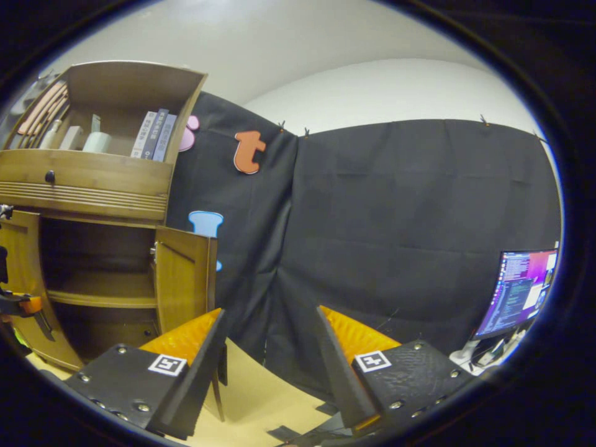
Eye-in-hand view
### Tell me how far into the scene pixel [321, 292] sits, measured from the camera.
35.8 in

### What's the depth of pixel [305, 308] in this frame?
37.1 in

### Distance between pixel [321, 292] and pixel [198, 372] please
36.1 in

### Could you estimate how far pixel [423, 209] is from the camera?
27.8 in

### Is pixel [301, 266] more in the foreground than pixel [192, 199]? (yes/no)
no

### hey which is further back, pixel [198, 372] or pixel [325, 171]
pixel [325, 171]

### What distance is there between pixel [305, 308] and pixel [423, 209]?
30.2 in

